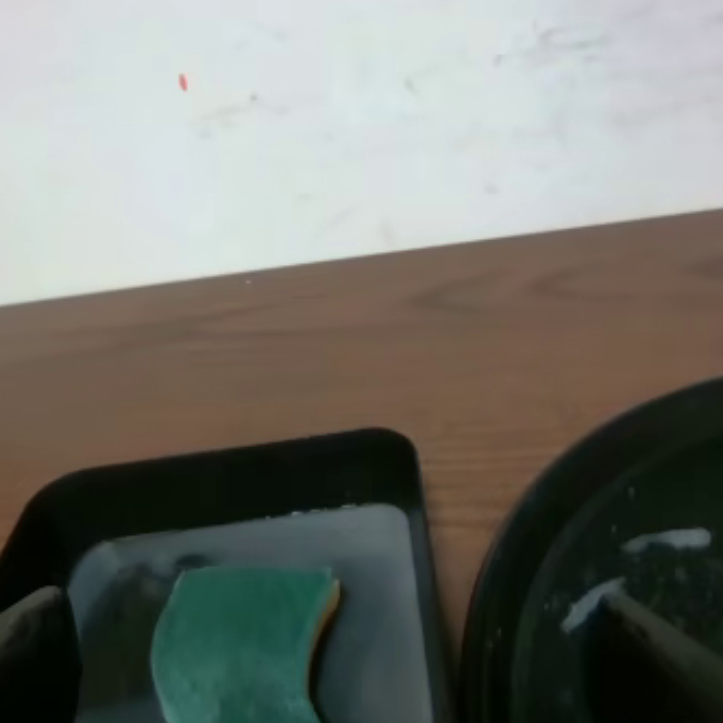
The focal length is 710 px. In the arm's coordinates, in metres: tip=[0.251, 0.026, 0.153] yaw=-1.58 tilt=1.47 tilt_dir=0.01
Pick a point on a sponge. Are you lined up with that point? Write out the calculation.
Sponge: pixel (244, 660)
Spot straight below the gripper: below the image
Offset right in the image: about -0.054 m
Offset up in the image: about 0.097 m
Image right, in the arm's axes = (cos(yaw), sin(yaw)) = (cos(-1.58), sin(-1.58)) = (-0.009, -1.000)
Image up, in the arm's axes = (-sin(yaw), cos(yaw)) = (1.000, -0.009)
Move = offset right * image right + offset up * image up = -0.054 * (-0.009, -1.000) + 0.097 * (1.000, -0.009) = (0.097, 0.053) m
New position = tip + move = (0.251, 0.026) + (0.097, 0.053) = (0.348, 0.079) m
Distance to move = sqrt(0.097^2 + 0.053^2) = 0.111 m
Lined up (within 0.02 m)? 0.111 >= 0.02, so no
